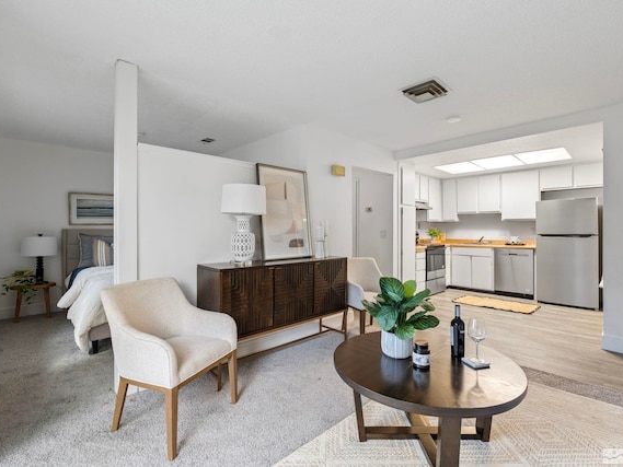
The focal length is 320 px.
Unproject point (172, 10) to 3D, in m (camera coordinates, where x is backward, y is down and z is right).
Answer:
(-1.75, -1.20, -0.74)

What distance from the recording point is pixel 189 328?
2341 millimetres

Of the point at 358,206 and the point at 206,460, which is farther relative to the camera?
the point at 358,206

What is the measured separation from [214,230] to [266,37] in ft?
5.32

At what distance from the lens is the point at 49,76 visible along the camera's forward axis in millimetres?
2516

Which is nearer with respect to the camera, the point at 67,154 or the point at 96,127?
the point at 96,127

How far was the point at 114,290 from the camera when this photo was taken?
2.13m

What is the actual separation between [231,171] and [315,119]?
1.08 m

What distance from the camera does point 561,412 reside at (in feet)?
6.50

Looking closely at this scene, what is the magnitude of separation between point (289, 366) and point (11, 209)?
426 centimetres

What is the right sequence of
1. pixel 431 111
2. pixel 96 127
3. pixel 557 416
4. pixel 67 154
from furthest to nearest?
1. pixel 67 154
2. pixel 96 127
3. pixel 431 111
4. pixel 557 416

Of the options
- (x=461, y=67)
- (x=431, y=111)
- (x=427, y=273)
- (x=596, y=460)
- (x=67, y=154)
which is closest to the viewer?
(x=596, y=460)

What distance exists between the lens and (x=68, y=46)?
2103mm

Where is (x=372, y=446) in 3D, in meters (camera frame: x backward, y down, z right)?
(-1.70, 1.13, 0.33)

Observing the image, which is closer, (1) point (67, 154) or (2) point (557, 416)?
(2) point (557, 416)

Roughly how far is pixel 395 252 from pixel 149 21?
3.94 m

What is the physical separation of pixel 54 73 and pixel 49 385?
2332mm

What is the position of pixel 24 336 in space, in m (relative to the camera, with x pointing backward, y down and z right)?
(-3.55, 1.11, -3.08)

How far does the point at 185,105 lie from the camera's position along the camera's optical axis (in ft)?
10.2

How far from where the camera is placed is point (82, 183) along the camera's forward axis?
479 centimetres

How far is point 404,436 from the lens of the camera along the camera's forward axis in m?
1.73

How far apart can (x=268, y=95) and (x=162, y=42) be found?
965 millimetres

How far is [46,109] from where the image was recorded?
324cm
